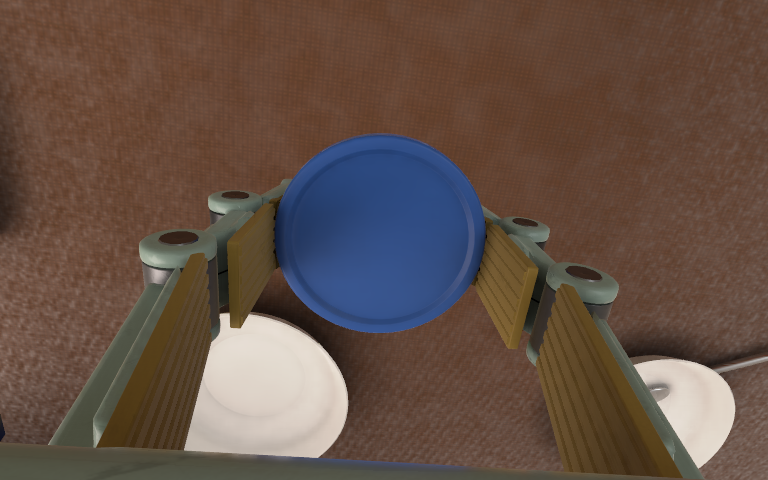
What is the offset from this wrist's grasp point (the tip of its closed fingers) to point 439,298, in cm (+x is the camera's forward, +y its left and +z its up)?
(-1.8, -2.7, -3.1)

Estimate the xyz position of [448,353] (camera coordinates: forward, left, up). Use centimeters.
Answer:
(56.4, -8.9, -15.7)

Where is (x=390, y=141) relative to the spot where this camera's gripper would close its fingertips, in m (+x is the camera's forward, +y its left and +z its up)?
(-0.045, -0.005, 0.032)

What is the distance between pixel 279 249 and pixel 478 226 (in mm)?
83

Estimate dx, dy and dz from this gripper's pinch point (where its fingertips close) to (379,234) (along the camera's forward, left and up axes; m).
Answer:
(-0.030, -0.001, -0.003)

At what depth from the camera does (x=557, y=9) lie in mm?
414

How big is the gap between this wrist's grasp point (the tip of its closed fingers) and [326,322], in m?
0.366

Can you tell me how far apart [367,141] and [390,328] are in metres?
0.084

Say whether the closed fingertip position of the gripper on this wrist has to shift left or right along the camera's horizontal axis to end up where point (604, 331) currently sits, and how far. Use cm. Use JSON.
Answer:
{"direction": "right", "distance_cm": 5.7}

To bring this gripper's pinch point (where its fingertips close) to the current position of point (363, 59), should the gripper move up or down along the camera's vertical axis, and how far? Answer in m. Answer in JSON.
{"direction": "up", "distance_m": 0.183}

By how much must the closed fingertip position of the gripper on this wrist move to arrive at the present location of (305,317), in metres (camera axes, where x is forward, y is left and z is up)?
(0.336, 0.100, -0.107)

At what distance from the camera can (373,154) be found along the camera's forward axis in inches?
6.23

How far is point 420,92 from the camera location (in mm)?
439

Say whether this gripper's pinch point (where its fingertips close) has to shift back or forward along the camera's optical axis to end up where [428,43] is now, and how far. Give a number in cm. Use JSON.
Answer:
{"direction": "forward", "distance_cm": 22.2}

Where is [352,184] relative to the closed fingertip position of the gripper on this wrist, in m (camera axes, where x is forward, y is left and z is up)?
(-0.038, 0.010, 0.017)

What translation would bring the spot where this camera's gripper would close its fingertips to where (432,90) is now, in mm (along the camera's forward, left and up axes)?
(239, -55, 155)

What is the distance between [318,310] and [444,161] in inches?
3.31

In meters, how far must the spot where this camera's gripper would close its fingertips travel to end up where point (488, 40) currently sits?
0.320

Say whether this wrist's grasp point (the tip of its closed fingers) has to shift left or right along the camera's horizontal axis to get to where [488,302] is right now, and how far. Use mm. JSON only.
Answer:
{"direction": "right", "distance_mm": 45}

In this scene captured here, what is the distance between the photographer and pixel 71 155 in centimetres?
45.1
